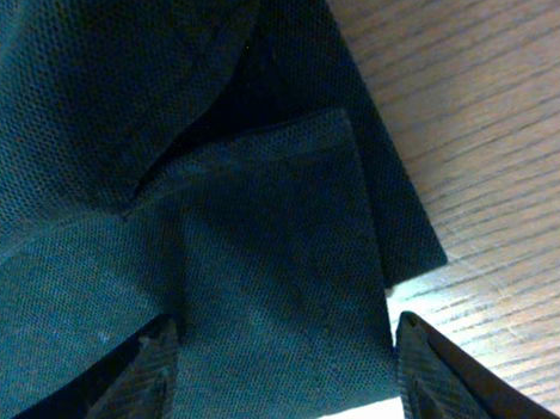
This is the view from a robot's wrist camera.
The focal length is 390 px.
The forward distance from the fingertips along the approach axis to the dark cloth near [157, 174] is 1.3 centimeters.
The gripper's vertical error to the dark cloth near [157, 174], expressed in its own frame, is 3.9 centimeters up.
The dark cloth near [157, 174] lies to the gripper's left.
